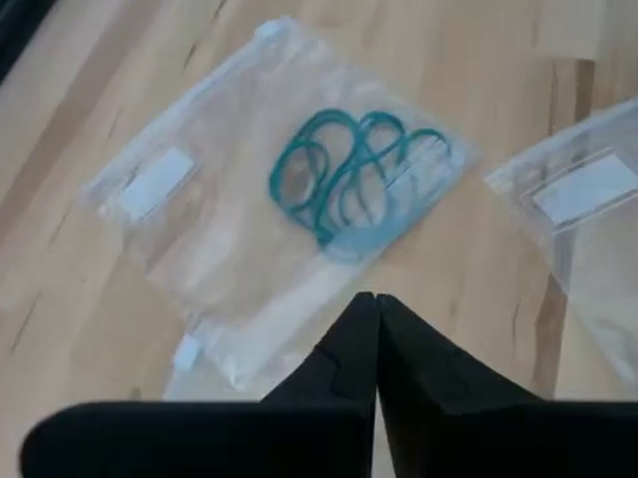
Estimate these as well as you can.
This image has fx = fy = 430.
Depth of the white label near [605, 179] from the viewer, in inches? 8.1 in.
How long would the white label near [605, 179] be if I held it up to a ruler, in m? 0.048 m.
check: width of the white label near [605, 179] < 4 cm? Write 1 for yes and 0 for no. 1
